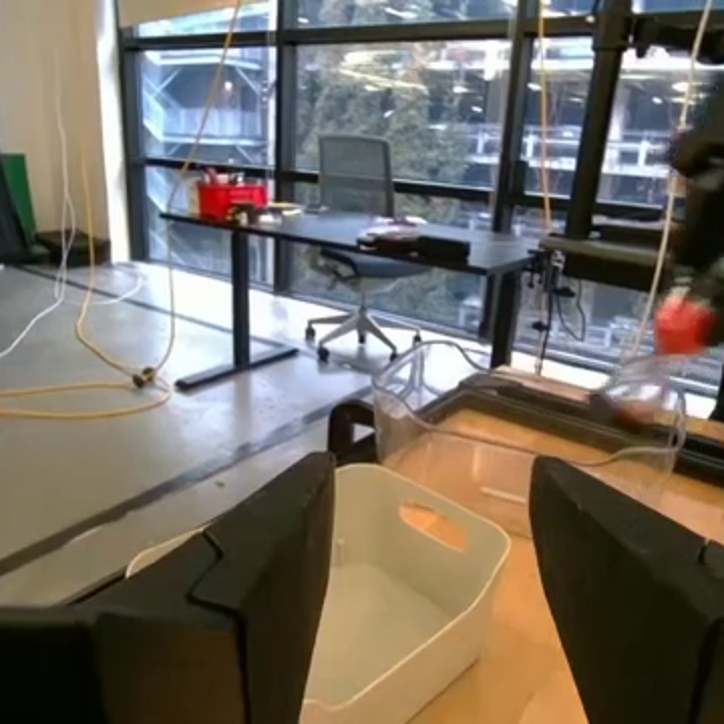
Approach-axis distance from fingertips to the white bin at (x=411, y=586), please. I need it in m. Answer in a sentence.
Depth-wise, along the approach, the white bin at (x=411, y=586) lies in front of the fingers by 0.290 m.
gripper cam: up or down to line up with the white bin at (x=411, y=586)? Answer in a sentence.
In my own camera frame, to point at the white bin at (x=411, y=586) I have to go down.
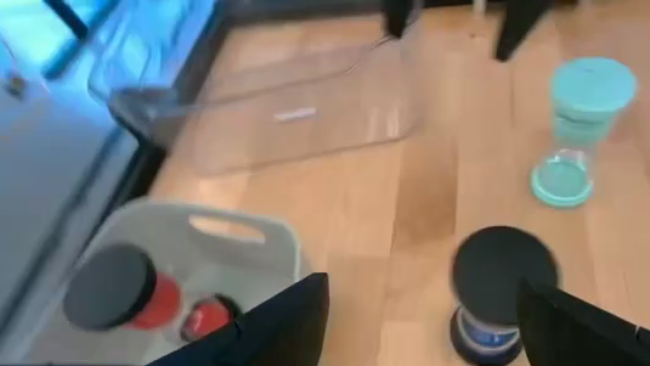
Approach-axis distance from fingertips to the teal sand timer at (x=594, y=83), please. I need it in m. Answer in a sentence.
Depth-wise, along the approach, the teal sand timer lies in front of the fingers by 0.137 m.
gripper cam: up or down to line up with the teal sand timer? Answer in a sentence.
In my own camera frame, to point at the teal sand timer I have to go up.
